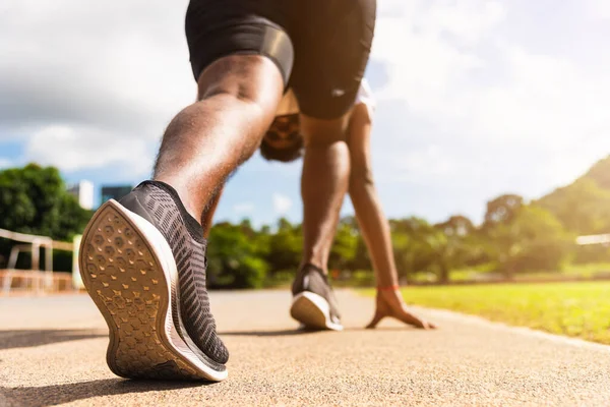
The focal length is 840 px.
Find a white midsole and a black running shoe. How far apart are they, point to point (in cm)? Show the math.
White midsole: at (170, 279), depth ≈ 103.6 cm
Black running shoe: at (153, 287), depth ≈ 102.9 cm
Gap in the image plane ≈ 2.2 cm
Depth gap = 103.6 − 102.9 = 0.7 cm
Distance = √(gap in the image plane² + depth gap²) = √(2.2² + 0.7²) = 2.3 cm
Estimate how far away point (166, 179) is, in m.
1.082
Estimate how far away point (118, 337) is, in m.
1.062
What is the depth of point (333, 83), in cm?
146.0
